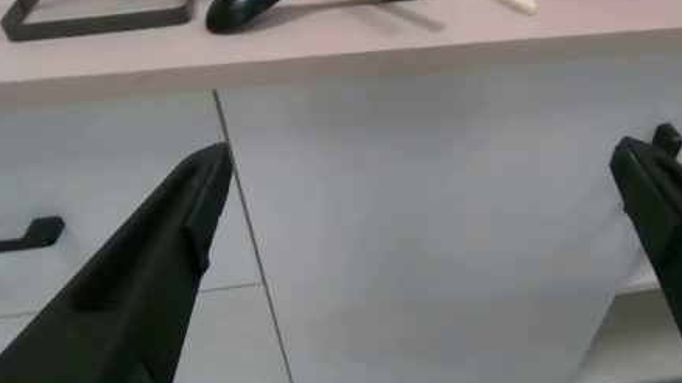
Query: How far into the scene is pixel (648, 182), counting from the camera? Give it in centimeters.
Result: 10.7 centimeters
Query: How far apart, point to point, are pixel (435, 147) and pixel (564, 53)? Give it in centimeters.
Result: 11.2 centimeters
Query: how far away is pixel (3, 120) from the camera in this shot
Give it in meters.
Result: 0.341 meters
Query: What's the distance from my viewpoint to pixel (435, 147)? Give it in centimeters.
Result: 38.5 centimeters
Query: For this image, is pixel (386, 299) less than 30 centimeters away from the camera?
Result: no
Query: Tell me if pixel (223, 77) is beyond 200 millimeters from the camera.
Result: yes
